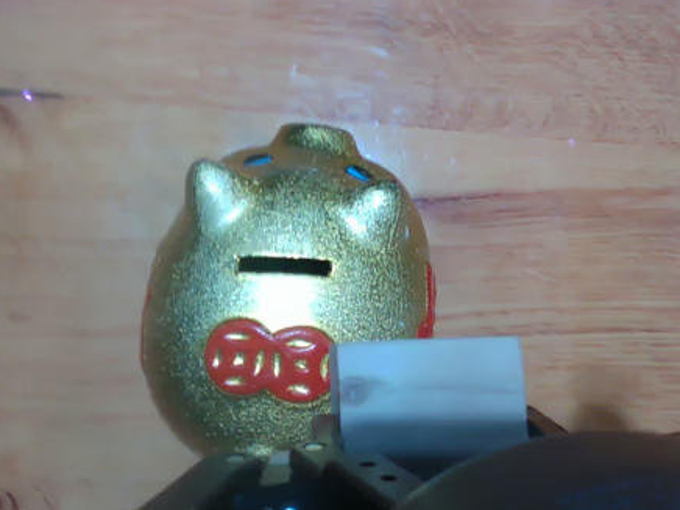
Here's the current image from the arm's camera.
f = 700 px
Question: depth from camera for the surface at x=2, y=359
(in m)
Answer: 0.383

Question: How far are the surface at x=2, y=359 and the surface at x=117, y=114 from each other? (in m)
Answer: 0.150

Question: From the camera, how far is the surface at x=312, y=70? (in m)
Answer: 0.384

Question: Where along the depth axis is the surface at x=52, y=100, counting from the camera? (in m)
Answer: 0.384

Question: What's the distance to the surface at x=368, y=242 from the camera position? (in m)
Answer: 0.275

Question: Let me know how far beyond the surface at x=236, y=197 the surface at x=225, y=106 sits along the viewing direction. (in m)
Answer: 0.111

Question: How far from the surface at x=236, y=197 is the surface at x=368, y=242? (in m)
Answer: 0.055

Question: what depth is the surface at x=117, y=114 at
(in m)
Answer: 0.384

